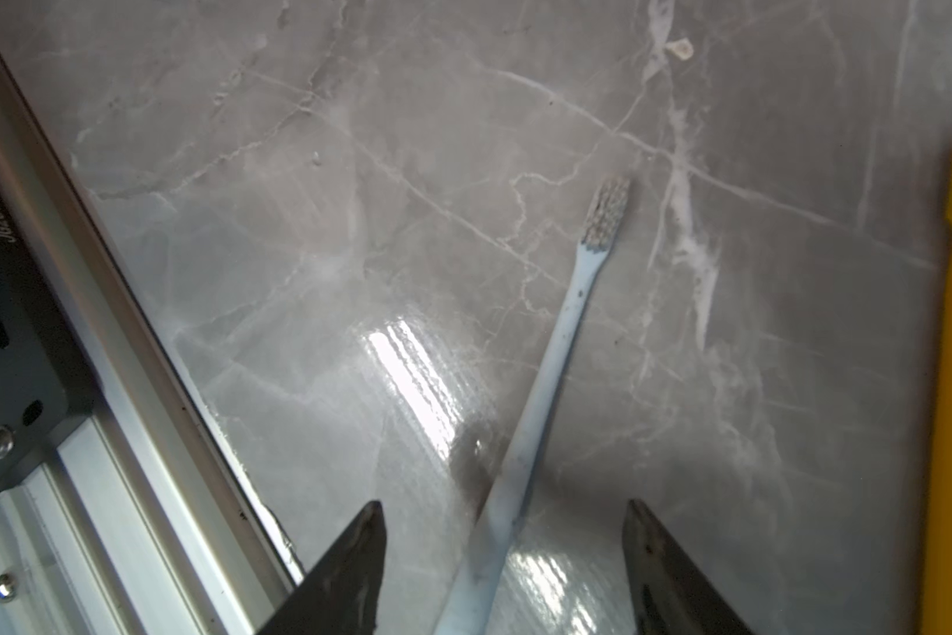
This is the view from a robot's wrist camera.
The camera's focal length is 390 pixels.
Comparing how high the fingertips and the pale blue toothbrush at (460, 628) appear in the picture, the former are higher.
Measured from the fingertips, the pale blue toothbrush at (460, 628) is 6 cm away.
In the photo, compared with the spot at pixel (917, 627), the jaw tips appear higher.
